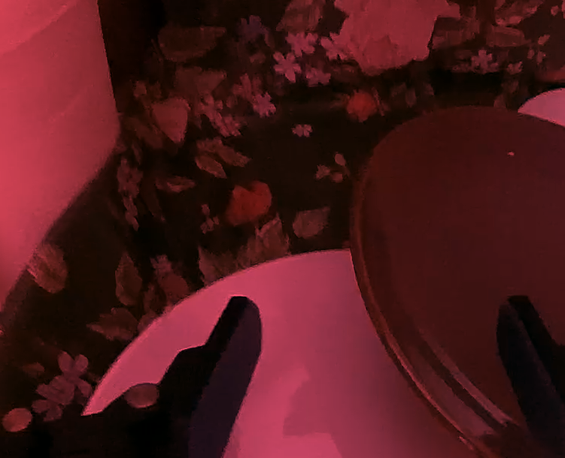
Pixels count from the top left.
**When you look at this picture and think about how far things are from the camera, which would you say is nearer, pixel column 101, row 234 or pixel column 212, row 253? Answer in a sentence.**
Of pixel column 101, row 234 and pixel column 212, row 253, the camera is closer to pixel column 101, row 234.

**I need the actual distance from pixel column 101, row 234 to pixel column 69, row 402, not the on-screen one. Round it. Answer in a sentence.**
The vector from pixel column 101, row 234 to pixel column 69, row 402 has a length of 0.06m.

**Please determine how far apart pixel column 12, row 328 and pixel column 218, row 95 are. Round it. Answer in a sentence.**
From pixel column 12, row 328 to pixel column 218, row 95 it is 0.16m.

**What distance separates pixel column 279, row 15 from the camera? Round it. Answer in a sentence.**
Looking through the camera, pixel column 279, row 15 is about 0.21m away.

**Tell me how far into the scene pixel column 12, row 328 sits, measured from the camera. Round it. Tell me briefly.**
The camera is separated from pixel column 12, row 328 by 0.11m.

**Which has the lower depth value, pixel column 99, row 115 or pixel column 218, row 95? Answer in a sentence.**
Between pixel column 218, row 95 and pixel column 99, row 115, the nearer to the camera turns out to be pixel column 99, row 115.

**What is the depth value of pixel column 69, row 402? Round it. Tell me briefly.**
The depth of pixel column 69, row 402 is 0.13m.

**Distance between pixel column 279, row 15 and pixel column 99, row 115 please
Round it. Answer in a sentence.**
The distance of pixel column 279, row 15 from pixel column 99, row 115 is about 0.12m.

